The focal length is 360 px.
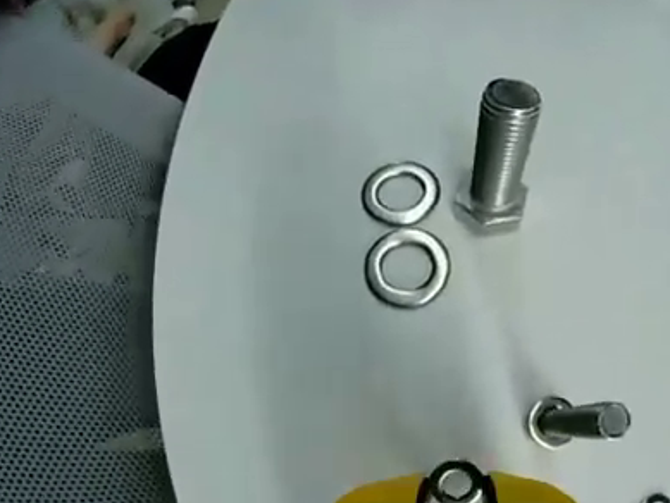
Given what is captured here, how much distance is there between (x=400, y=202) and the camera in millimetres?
165

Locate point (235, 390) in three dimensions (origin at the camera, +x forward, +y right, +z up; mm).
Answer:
(148, -47, -57)

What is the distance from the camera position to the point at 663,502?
72mm

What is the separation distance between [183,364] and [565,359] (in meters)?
0.171

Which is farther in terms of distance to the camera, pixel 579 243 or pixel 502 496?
pixel 579 243

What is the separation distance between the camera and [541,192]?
14.9 cm

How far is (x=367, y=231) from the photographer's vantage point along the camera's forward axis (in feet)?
0.535

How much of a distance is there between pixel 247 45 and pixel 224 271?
0.233 metres

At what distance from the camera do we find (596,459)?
9.3 centimetres

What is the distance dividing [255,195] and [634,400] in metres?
0.204

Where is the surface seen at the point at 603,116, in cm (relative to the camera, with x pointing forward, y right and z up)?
(16.3, 14.8, 9.0)

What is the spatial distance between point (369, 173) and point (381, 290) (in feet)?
0.206

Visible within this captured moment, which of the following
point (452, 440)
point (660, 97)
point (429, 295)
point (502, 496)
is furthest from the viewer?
point (660, 97)

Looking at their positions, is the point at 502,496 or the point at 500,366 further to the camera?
the point at 500,366

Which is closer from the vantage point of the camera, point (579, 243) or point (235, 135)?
point (579, 243)

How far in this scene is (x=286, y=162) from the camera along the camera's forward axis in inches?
7.80

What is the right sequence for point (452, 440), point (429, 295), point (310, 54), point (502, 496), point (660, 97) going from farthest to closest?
point (310, 54)
point (660, 97)
point (429, 295)
point (452, 440)
point (502, 496)

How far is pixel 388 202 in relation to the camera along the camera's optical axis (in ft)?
0.546

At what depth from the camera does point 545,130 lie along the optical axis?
0.544 feet

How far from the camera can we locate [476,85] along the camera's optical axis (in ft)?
0.633

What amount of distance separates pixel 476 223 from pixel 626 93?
156mm

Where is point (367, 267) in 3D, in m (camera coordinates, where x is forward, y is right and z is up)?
(0.154, 0.014, -0.007)
